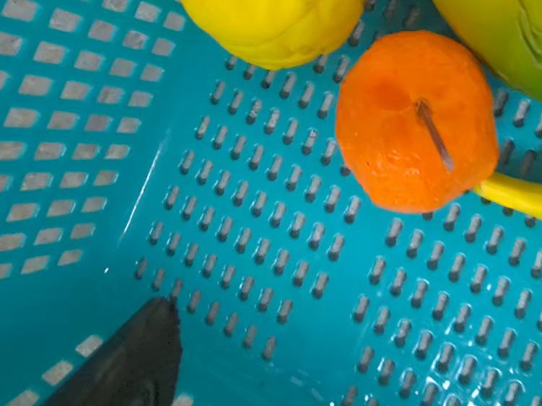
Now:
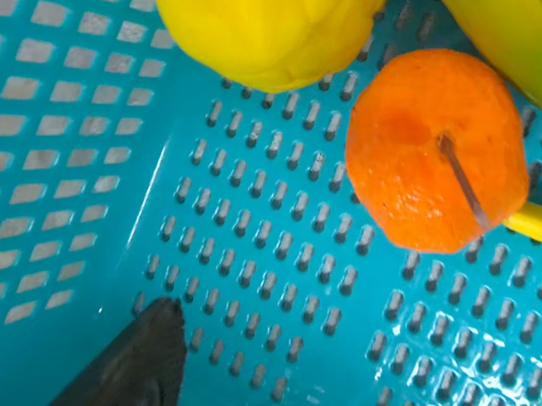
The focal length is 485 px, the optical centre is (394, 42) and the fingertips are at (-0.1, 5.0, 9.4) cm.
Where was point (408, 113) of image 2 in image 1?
[390, 82]
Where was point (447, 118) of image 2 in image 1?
[424, 87]
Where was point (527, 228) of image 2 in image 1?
[498, 196]
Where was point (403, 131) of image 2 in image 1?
[385, 97]
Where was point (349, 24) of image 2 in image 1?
[341, 4]
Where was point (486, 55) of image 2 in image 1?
[462, 38]
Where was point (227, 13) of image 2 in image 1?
out of view
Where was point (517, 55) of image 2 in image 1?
[487, 34]
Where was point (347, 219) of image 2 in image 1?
[336, 190]
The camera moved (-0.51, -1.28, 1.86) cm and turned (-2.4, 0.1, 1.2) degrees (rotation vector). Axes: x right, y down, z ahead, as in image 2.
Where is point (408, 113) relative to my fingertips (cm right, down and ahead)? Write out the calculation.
In image 1: (390, 82)
Lens distortion: small
Corrected for the turn = (390, 82) rotated by (2.4, -0.1, -1.2) degrees = (390, 62)
Shift in y = 62 − 113 = -51 px
Pixels from centre = 62 − 42 = 20 px
Depth = (focal length × move down − pixels from centre × move ahead) ÷ shift = (485 × (-1.28) − 20 × 1.86) ÷ (-51) = (-620.8 − 37.2) ÷ (-51) = -658 ÷ (-51) = 12.9 cm
Right of the camera = (x − centre x) × depth ÷ focal length = (408 − 394) × 12.9 ÷ 485 = 0.4 cm
Down from the camera = (y − centre y) × depth ÷ focal length = (113 − 42) × 12.9 ÷ 485 = 1.9 cm
From the fingertips = (right, down, depth) − fingertips = (0.4, 1.9, 12.9) − (-0.1, 5.0, 9.4) = (0.5, -3.1, 3.5) cm
Between the fingers? no
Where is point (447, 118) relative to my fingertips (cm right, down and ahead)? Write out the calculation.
In image 1: (424, 87)
Lens distortion: small
Corrected for the turn = (424, 87) rotated by (2.4, -0.1, -1.2) degrees = (424, 66)
Shift in y = 66 − 118 = -52 px
Pixels from centre = 66 − 42 = 24 px
Depth = (focal length × move down − pixels from centre × move ahead) ÷ shift = (485 × (-1.28) − 24 × 1.86) ÷ (-52) = (-620.8 − 44.64) ÷ (-52) = -665.44 ÷ (-52) = 12.8 cm
Right of the camera = (x − centre x) × depth ÷ focal length = (447 − 394) × 12.8 ÷ 485 = 1.4 cm
Down from the camera = (y − centre y) × depth ÷ focal length = (118 − 42) × 12.8 ÷ 485 = 2.0 cm
From the fingertips = (right, down, depth) − fingertips = (1.4, 2.0, 12.8) − (-0.1, 5.0, 9.4) = (1.5, -3.0, 3.4) cm
Between the fingers? no
